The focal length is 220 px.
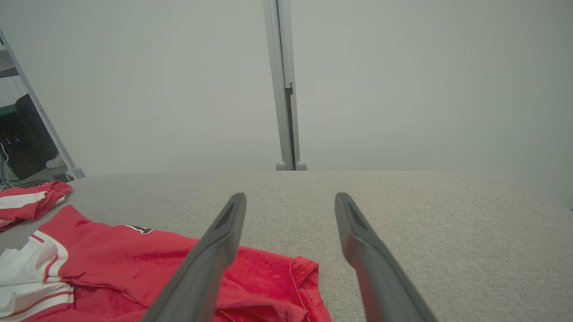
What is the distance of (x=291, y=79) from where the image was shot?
670 millimetres

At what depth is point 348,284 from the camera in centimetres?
21.8

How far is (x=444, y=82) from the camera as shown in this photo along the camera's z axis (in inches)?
23.56

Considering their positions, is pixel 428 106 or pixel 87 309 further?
pixel 428 106

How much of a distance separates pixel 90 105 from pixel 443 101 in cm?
122.6

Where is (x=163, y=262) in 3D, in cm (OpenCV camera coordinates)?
(-13.4, 9.1, 23.8)

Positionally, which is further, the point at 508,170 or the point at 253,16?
the point at 508,170

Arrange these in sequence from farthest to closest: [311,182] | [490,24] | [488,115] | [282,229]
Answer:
[488,115], [490,24], [311,182], [282,229]

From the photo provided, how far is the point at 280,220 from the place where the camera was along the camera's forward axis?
0.309 meters

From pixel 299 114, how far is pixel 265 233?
0.517 m

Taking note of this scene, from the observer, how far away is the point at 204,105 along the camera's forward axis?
756 mm

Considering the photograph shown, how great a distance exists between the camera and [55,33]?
709 millimetres

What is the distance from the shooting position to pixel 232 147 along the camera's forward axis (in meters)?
0.819

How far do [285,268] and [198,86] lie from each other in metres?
0.710

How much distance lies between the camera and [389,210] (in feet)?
1.036

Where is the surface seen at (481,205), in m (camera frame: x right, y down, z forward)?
(0.284, 0.039, 0.312)

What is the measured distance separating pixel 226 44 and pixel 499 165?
3.050ft

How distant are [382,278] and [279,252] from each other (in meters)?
0.206

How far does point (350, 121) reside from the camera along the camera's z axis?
698mm

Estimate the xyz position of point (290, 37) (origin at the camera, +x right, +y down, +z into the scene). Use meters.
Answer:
(0.013, -0.397, 0.613)

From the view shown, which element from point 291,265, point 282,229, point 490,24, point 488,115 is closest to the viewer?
point 291,265

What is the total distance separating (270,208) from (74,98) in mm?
994

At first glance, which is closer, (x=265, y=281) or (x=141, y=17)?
(x=265, y=281)
